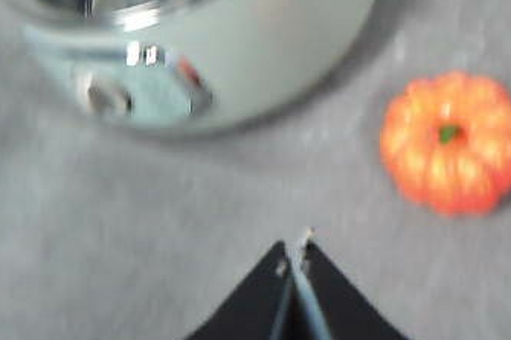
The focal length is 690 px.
Q: If the gripper shifted slightly left, as seen from its camera, would its distance to the pumpkin become larger or smaller? Answer in JSON.
A: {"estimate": "larger"}
Q: Cutting the print down the middle and keeping only the left piece, would you still have most of the pumpkin? Answer in JSON.
A: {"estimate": "no"}
